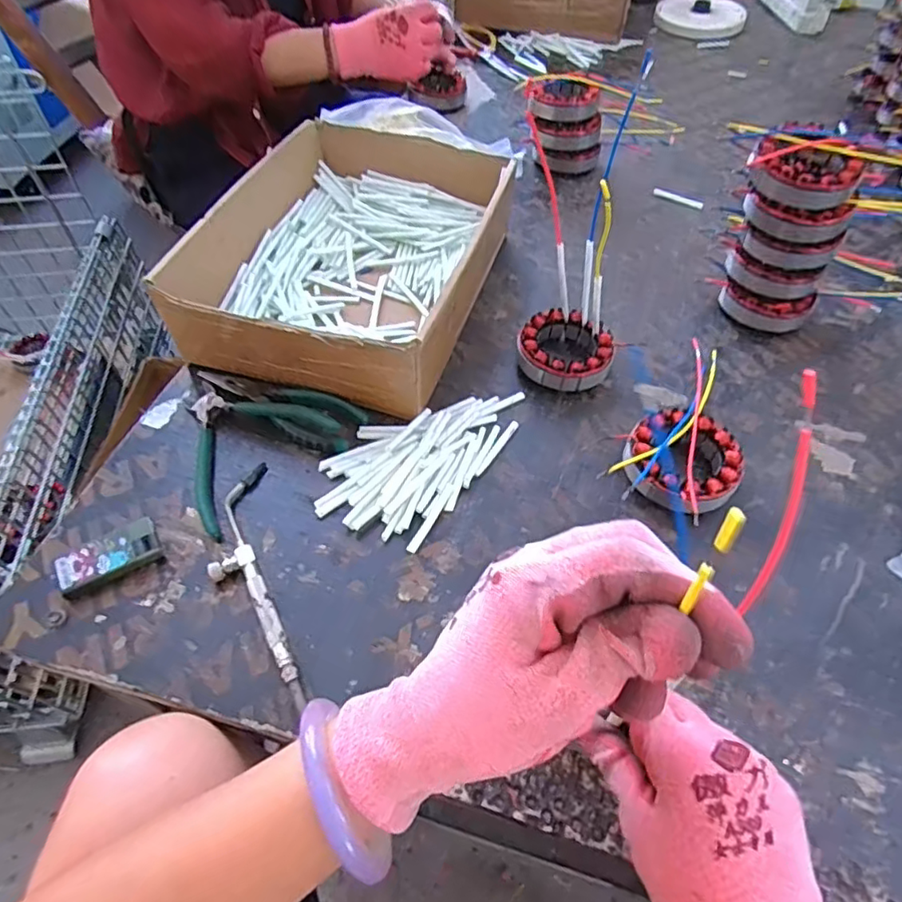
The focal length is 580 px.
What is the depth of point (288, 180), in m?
0.53
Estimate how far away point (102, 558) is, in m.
0.41
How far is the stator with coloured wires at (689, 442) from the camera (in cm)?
47.8
